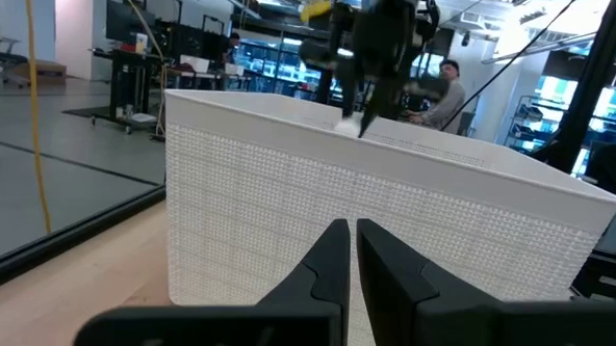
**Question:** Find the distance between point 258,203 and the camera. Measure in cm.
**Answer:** 25.9 centimeters.

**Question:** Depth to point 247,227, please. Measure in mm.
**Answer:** 268 millimeters.

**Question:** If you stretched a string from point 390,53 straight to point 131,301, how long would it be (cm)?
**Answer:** 37.9 centimeters.

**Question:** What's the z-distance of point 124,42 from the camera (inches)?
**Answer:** 146.8 inches.

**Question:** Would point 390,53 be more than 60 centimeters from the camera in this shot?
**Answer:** No.

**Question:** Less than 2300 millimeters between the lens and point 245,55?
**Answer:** No.

